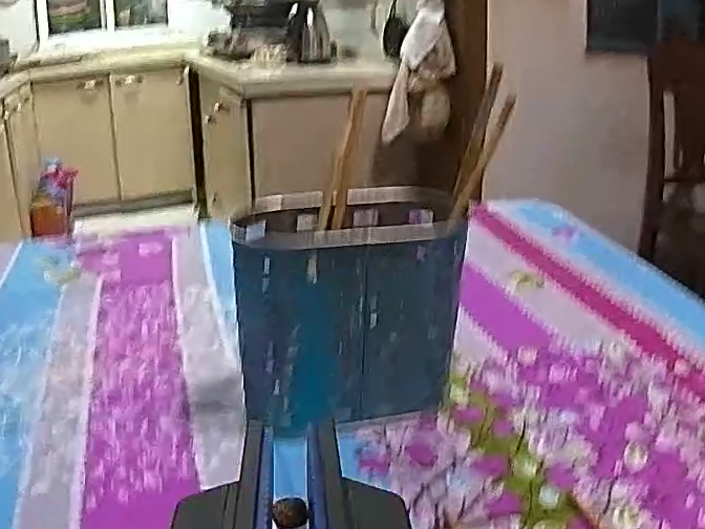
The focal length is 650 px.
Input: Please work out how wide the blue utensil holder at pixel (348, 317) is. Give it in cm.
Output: 14.1
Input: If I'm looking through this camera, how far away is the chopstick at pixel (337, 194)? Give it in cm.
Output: 42.2
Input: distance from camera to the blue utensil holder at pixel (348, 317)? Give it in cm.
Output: 39.1
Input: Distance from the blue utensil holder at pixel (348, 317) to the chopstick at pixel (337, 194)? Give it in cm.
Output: 8.4
